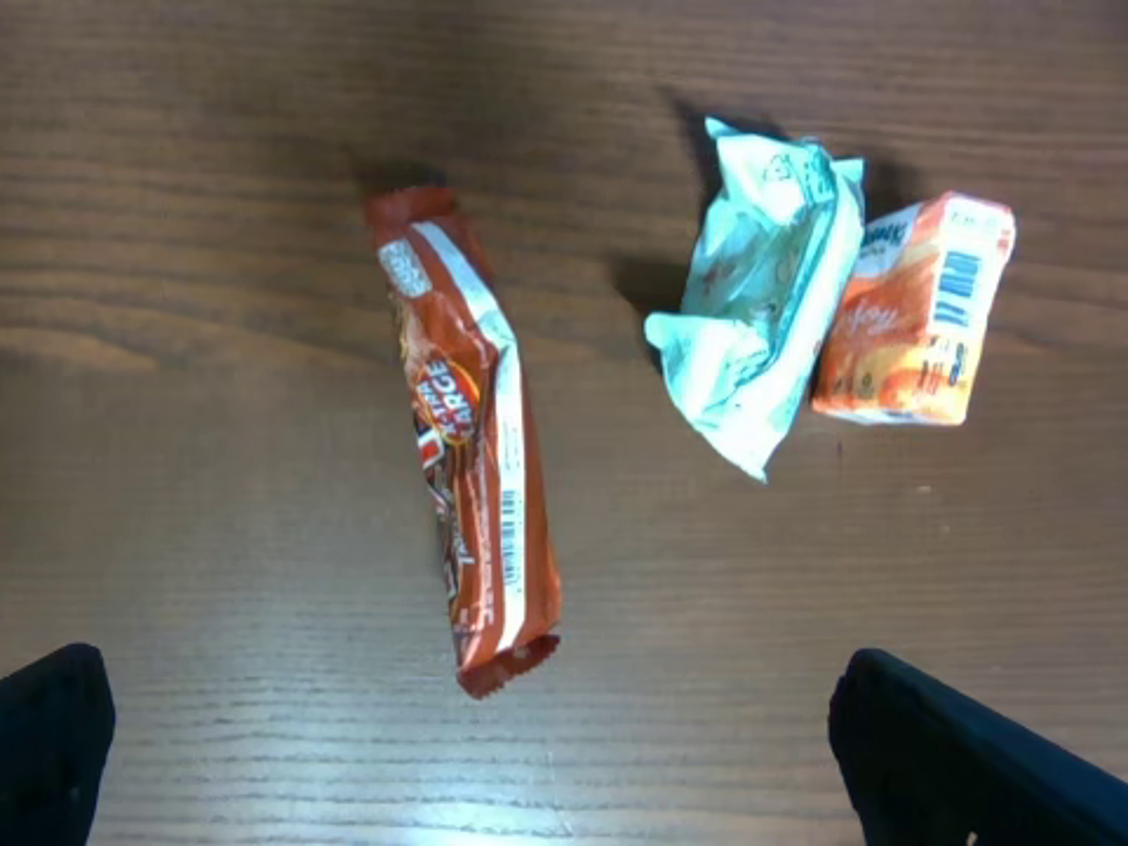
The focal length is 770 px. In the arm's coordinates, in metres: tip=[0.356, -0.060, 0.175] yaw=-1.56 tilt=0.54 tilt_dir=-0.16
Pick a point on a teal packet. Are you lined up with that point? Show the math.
Teal packet: pixel (781, 231)
Where the gripper would land: (410, 552)
Offset right in the picture: about 0.120 m
Offset up in the picture: about 0.112 m
Picture right, in the arm's axes = (cos(yaw), sin(yaw)) = (cos(-1.56), sin(-1.56)) = (0.011, -1.000)
Picture up, in the arm's axes = (-sin(yaw), cos(yaw)) = (1.000, 0.011)
Move = offset right * picture right + offset up * picture up = 0.120 * (0.011, -1.000) + 0.112 * (1.000, 0.011) = (0.113, -0.119) m
Goal = tip + move = (0.356, -0.060) + (0.113, -0.119) = (0.469, -0.179) m
Length of the move = sqrt(0.113^2 + (-0.119)^2) = 0.164 m
Lined up (within 0.02 m)? 0.164 >= 0.02, so no
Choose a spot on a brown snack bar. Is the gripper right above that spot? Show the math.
Brown snack bar: pixel (464, 367)
Where the gripper would land: (410, 552)
Offset right in the picture: about 0.016 m
Offset up in the picture: about 0.065 m
Picture right, in the arm's axes = (cos(yaw), sin(yaw)) = (cos(-1.56), sin(-1.56)) = (0.011, -1.000)
Picture up, in the arm's axes = (-sin(yaw), cos(yaw)) = (1.000, 0.011)
Move = offset right * picture right + offset up * picture up = 0.016 * (0.011, -1.000) + 0.065 * (1.000, 0.011) = (0.065, -0.015) m
Goal = tip + move = (0.356, -0.060) + (0.065, -0.015) = (0.421, -0.075) m
Length of the move = sqrt(0.065^2 + (-0.015)^2) = 0.067 m
Lined up (within 0.02 m)? 0.067 >= 0.02, so no
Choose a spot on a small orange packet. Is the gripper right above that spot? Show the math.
Small orange packet: pixel (896, 374)
Where the gripper would land: (410, 552)
Offset right in the picture: about 0.156 m
Offset up in the picture: about 0.063 m
Picture right, in the arm's axes = (cos(yaw), sin(yaw)) = (cos(-1.56), sin(-1.56)) = (0.011, -1.000)
Picture up, in the arm's axes = (-sin(yaw), cos(yaw)) = (1.000, 0.011)
Move = offset right * picture right + offset up * picture up = 0.156 * (0.011, -1.000) + 0.063 * (1.000, 0.011) = (0.065, -0.155) m
Goal = tip + move = (0.356, -0.060) + (0.065, -0.155) = (0.421, -0.215) m
Length of the move = sqrt(0.065^2 + (-0.155)^2) = 0.168 m
Lined up (within 0.02 m)? 0.168 >= 0.02, so no
